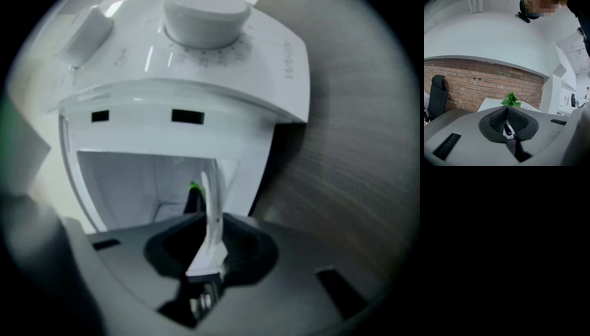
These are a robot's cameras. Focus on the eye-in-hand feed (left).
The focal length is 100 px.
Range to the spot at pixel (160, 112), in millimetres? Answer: about 63 mm
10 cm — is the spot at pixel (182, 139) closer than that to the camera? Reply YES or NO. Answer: YES
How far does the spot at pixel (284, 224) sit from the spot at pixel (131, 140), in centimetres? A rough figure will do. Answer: about 16 cm
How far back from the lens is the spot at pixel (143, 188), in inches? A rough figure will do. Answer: about 10 in
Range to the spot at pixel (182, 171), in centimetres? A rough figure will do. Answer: about 36 cm
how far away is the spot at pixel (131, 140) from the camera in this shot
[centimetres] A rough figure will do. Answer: about 6 cm
